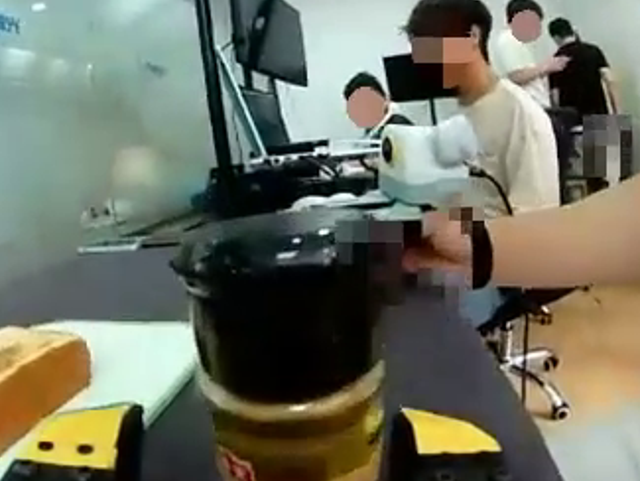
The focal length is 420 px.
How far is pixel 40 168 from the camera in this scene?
0.798 meters

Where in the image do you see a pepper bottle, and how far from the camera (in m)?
(290, 412), 0.067 m

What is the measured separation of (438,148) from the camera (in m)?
0.320

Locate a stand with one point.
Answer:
(213, 75)

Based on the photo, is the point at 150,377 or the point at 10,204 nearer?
the point at 150,377

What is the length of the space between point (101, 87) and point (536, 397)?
6.119 feet

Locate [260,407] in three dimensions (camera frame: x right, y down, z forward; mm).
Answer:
(-10, 29, 68)

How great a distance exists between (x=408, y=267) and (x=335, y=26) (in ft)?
10.999

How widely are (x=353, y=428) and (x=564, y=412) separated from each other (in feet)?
5.076

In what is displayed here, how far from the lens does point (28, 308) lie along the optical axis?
0.404m

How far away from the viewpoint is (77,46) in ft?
3.112

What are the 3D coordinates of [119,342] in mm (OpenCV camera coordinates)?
(-150, 78, 283)

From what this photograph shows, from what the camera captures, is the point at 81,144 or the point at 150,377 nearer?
the point at 150,377

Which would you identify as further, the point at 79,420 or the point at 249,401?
the point at 79,420

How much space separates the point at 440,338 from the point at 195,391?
157mm

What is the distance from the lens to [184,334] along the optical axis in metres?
0.291

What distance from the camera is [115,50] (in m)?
1.172

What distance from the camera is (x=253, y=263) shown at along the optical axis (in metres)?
0.063

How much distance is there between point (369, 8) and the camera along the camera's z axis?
309.4 centimetres
